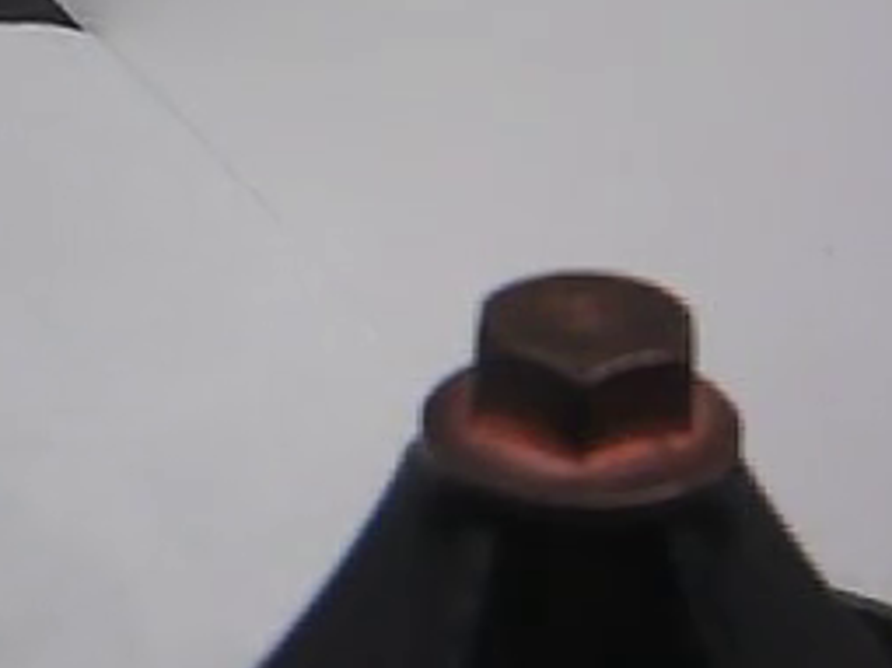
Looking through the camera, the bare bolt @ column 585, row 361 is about 9.8 centimeters away.
